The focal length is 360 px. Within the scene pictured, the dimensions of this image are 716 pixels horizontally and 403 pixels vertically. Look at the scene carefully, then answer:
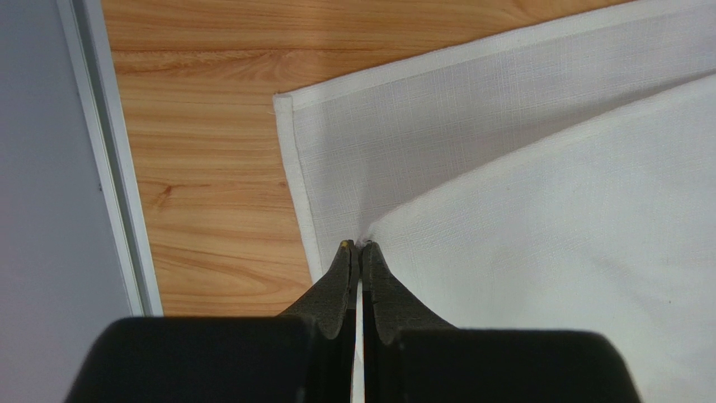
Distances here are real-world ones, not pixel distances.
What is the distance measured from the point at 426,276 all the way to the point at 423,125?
0.297ft

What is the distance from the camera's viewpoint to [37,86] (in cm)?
21.3

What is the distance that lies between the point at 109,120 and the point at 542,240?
0.270 metres

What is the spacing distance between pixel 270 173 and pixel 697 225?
0.792 ft

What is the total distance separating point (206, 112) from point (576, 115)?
0.192 m

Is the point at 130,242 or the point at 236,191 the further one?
the point at 130,242

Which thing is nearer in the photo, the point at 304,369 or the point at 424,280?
the point at 304,369

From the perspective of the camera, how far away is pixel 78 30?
0.218m

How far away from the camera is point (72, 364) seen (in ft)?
0.754

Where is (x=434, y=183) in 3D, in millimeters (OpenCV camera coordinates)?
(39, -12, 202)

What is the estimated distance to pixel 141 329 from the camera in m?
0.033

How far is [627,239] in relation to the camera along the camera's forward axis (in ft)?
0.677

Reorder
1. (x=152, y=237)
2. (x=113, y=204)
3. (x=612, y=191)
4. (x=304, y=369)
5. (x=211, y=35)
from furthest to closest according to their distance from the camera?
(x=113, y=204) → (x=152, y=237) → (x=612, y=191) → (x=211, y=35) → (x=304, y=369)

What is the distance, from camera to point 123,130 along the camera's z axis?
8.16 inches

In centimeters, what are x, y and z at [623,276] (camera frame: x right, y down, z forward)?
(15.6, 4.3, 21.5)

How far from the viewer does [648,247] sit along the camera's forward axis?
0.682 ft

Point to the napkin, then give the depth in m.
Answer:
[538, 210], 0.203 m

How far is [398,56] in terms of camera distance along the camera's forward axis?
0.177 meters

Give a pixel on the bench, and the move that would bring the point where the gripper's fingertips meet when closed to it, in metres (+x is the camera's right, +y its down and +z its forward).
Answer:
[210, 168], offset (-0.085, -0.040, 0.053)
